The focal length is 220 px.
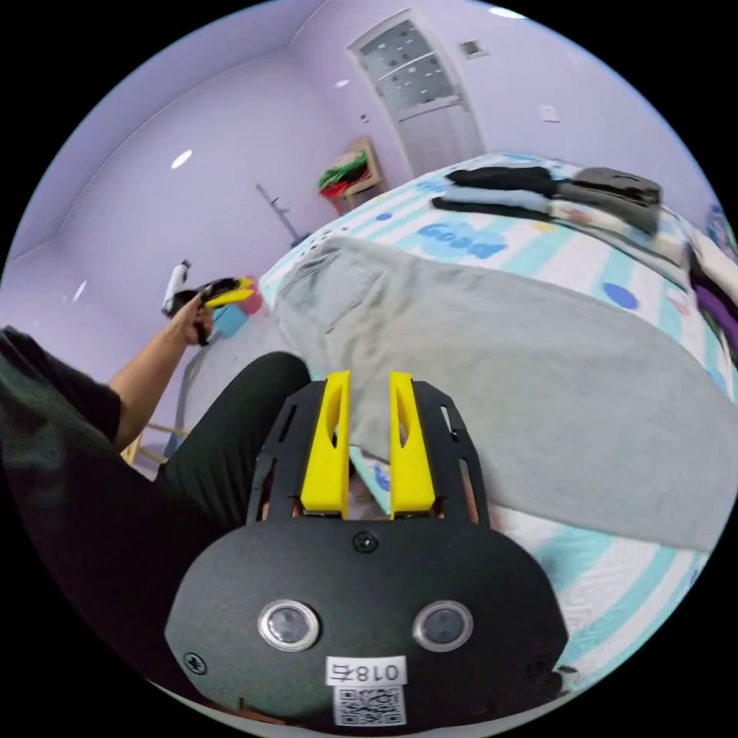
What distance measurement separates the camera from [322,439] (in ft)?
0.257

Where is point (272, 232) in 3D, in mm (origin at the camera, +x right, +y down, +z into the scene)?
(-934, -1374, 1683)

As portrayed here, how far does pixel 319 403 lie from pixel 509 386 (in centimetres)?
19.3

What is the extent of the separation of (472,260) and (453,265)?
0.037 meters

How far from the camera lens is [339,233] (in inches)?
23.86

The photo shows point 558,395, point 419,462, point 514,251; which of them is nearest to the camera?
point 419,462

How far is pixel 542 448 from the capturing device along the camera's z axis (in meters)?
0.153

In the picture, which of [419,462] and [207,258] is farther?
[207,258]

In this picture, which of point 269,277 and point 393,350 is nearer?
point 393,350

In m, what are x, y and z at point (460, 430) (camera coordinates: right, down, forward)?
(0.037, 0.022, 0.082)

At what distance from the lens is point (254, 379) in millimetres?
331

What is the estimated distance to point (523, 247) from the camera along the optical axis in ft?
0.971

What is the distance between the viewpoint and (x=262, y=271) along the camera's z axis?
187.2 centimetres

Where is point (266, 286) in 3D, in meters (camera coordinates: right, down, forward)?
(-0.327, -0.284, 0.604)

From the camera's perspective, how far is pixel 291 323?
44.1 centimetres

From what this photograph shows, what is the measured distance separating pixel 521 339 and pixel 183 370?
3053 millimetres

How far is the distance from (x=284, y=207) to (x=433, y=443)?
92.97 inches

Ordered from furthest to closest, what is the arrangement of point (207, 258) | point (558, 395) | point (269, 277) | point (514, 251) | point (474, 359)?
point (207, 258), point (269, 277), point (514, 251), point (474, 359), point (558, 395)

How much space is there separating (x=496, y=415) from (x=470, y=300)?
16.6 cm

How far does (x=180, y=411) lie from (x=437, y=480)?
8.302ft

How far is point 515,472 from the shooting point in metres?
0.155

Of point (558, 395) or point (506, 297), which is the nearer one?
point (558, 395)

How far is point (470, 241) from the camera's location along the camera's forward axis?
358mm
